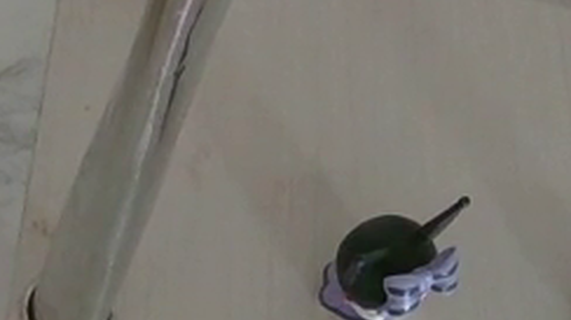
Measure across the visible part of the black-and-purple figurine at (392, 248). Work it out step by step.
Real size ≈ 3.2 cm
Opposite edges: (377, 217), (420, 303)
Size in pixels = √((420 - 377)² + (303 - 217)²) = 96 px
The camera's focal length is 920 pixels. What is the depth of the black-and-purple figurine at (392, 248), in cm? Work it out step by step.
Distance from the camera = focal length · real size / size in pixels = 920 · 3.2 / 96 = 30.7 cm
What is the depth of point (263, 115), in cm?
36.6
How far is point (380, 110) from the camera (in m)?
0.387
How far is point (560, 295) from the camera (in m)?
0.377
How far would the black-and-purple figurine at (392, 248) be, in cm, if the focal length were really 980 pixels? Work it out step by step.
Distance from the camera = focal length · real size / size in pixels = 980 · 3.2 / 96 = 32.7 cm
